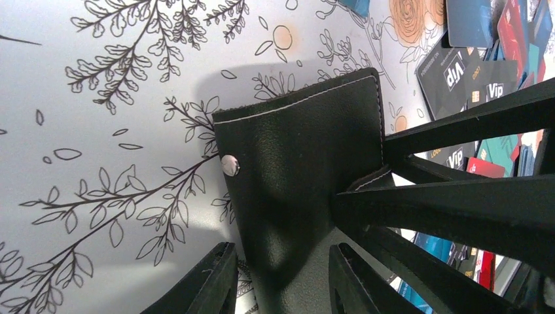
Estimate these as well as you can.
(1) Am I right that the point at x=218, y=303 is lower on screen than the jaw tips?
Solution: yes
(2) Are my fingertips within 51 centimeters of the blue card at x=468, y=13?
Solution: yes
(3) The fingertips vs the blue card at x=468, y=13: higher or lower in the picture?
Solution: lower
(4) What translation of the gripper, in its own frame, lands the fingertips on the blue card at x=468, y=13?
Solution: right by 13.4 centimeters, then up by 8.0 centimeters, then forward by 15.8 centimeters
